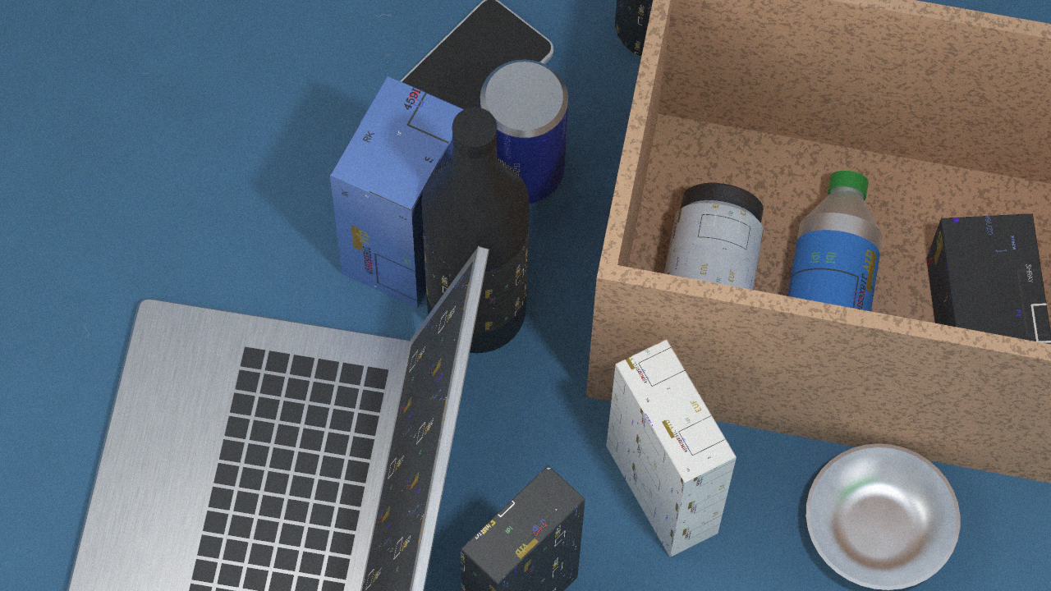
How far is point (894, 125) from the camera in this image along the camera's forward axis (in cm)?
205.8

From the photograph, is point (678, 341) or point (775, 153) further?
point (775, 153)

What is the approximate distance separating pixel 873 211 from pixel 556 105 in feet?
0.915

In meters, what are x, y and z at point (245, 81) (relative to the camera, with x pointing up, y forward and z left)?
(0.171, 2.125, 0.223)

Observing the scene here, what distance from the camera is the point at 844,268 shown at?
1.992 metres

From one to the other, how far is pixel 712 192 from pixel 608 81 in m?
0.165

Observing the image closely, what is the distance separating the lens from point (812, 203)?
2.084m

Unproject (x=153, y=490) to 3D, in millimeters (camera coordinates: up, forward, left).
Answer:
(-144, 1972, 275)

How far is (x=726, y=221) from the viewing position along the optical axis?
200.2cm

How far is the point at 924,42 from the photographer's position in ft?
6.352

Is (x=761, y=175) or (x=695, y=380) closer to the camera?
(x=695, y=380)

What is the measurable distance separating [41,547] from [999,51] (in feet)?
2.592

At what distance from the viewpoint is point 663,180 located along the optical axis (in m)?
2.091

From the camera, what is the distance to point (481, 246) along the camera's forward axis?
1860mm

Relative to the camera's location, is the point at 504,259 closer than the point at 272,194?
Yes

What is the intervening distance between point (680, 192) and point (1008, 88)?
27.3 cm

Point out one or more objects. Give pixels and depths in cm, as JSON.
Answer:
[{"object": "can", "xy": [530, 122], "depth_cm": 197.6}]

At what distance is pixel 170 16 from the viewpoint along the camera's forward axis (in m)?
2.148
